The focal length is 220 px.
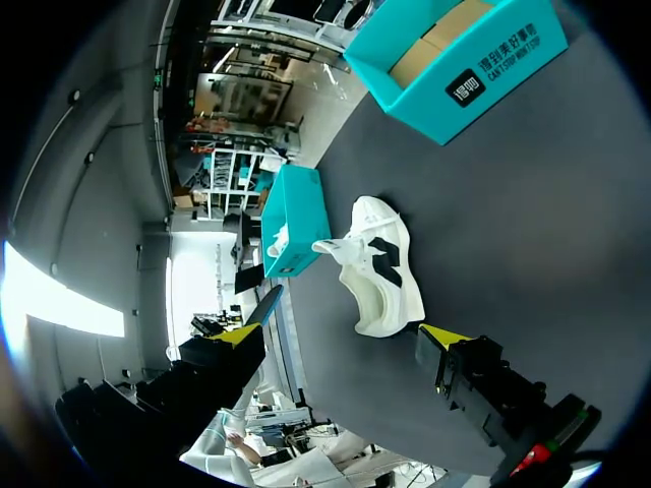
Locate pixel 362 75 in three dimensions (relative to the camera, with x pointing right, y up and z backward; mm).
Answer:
(37, 310, -285)

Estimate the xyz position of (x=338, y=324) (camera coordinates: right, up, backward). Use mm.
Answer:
(-10, -226, -623)

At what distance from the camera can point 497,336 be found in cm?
23.6

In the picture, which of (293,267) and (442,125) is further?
(293,267)

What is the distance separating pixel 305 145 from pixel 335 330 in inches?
118.79

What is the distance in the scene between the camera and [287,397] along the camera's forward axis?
4.075ft

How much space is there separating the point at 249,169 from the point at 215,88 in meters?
2.77

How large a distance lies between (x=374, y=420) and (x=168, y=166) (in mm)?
5121

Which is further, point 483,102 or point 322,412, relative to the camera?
point 322,412

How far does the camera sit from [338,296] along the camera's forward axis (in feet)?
2.05

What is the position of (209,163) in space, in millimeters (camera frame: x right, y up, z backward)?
(-2215, 1458, -2859)

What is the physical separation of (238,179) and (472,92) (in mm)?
4284

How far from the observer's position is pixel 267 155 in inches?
122.57

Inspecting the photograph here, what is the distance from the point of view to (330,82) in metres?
2.37

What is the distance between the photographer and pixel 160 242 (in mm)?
3798

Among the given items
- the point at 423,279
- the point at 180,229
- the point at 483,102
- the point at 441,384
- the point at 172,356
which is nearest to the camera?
the point at 441,384

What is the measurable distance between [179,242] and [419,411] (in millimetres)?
5548

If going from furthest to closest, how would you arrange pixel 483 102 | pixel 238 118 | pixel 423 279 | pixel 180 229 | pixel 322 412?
pixel 180 229 → pixel 238 118 → pixel 322 412 → pixel 423 279 → pixel 483 102

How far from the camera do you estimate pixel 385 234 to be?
39.2 cm

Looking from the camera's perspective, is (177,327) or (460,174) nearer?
(460,174)

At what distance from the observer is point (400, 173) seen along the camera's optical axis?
16.26 inches

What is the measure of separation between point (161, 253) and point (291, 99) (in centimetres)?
473.9

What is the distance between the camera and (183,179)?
276.1 centimetres
